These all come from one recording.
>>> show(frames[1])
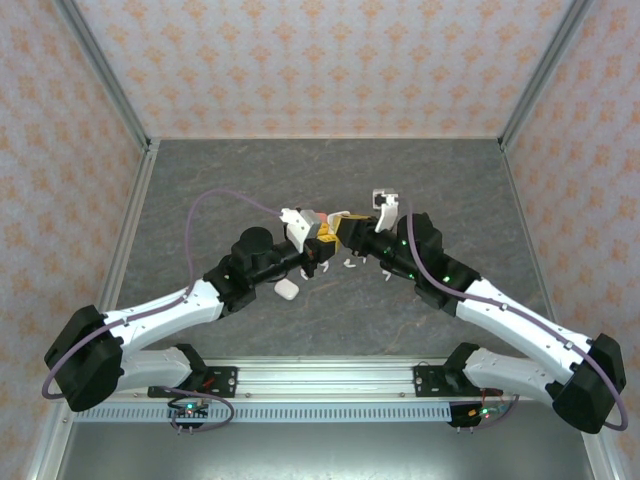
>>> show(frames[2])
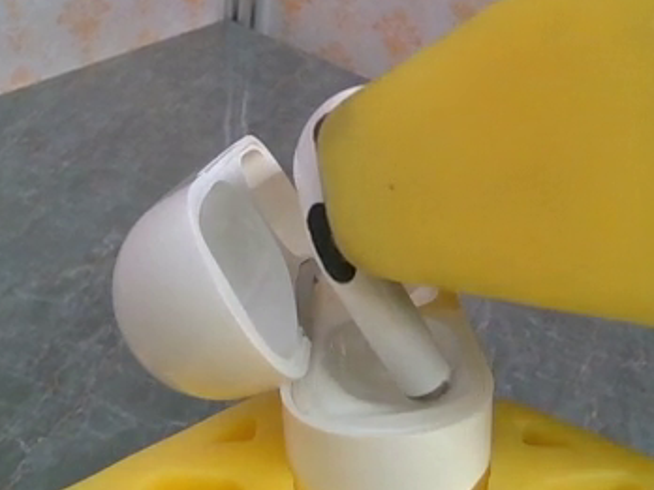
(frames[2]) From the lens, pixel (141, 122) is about 62.0 cm away.
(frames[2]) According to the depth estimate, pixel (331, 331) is 7.8 cm from the camera.
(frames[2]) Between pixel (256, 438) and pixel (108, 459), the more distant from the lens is pixel (108, 459).
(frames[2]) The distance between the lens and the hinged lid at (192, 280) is 6.4 cm.
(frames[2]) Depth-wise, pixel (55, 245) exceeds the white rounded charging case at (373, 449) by 42.7 cm.
